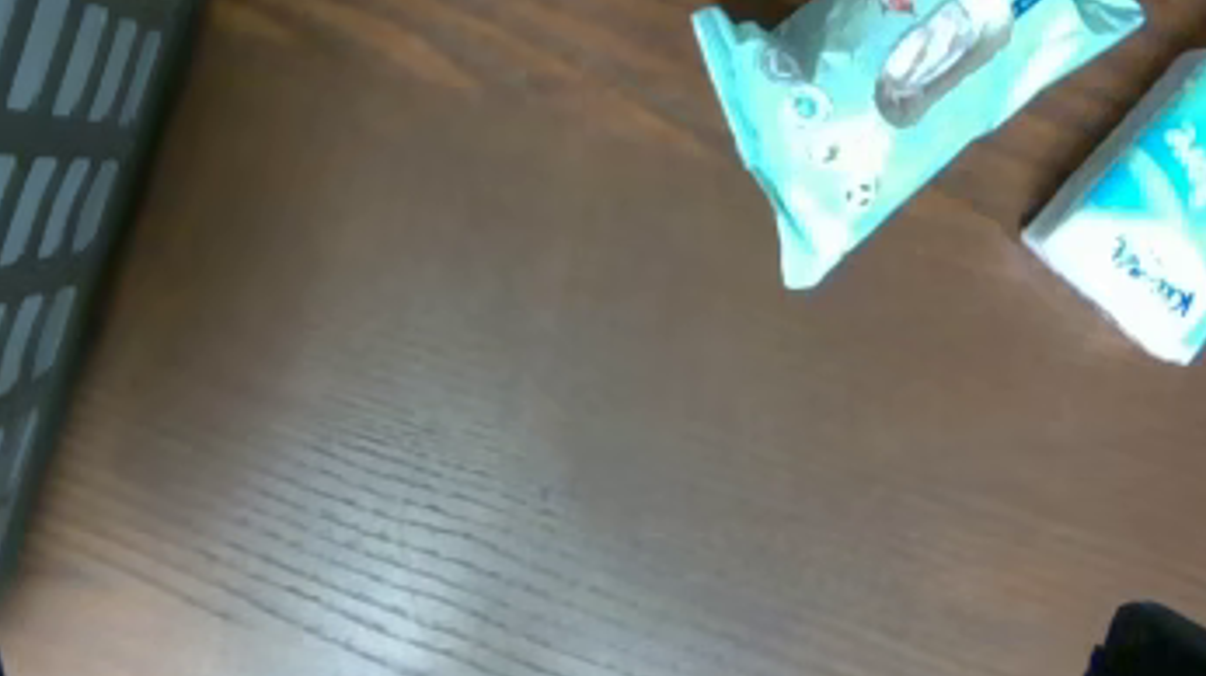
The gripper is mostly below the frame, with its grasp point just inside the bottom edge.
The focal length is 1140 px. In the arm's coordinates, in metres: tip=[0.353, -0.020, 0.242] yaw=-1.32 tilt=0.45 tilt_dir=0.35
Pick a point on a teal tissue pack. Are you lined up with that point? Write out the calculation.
Teal tissue pack: pixel (963, 12)
Where the gripper would land: (570, 374)
Gap right in the picture ≈ 0.102 m
Gap up in the picture ≈ 0.101 m
Picture right, in the arm's axes = (cos(yaw), sin(yaw)) = (cos(-1.32), sin(-1.32)) = (0.248, -0.969)
Picture up, in the arm's axes = (-sin(yaw), cos(yaw)) = (0.969, 0.248)
Move = gap right × picture right + gap up × picture up = 0.102 × (0.248, -0.969) + 0.101 × (0.969, 0.248) = (0.123, -0.074) m
Target = tip + move = (0.353, -0.020) + (0.123, -0.074) = (0.476, -0.094) m
Distance to move = √(0.123² + (-0.074)²) = 0.144 m
Lined up (within 0.02 m)? 0.144 ≥ 0.02, so no
